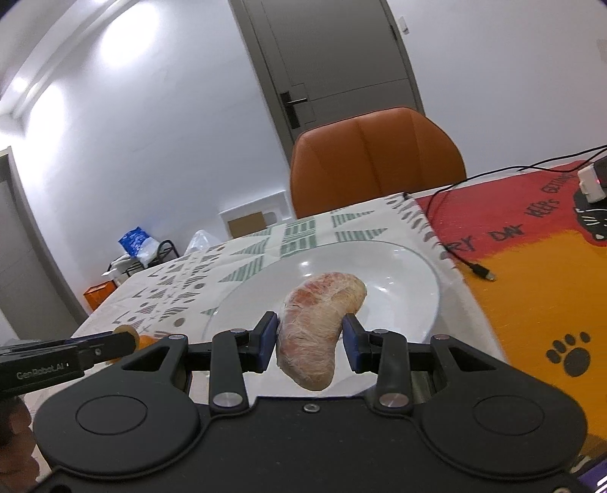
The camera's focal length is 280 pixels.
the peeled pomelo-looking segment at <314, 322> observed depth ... 5 inches
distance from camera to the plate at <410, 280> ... 9 inches
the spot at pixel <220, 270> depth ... 18 inches
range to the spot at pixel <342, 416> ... 2 inches
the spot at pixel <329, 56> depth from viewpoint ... 55 inches
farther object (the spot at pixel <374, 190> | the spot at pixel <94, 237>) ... The spot at pixel <94, 237>
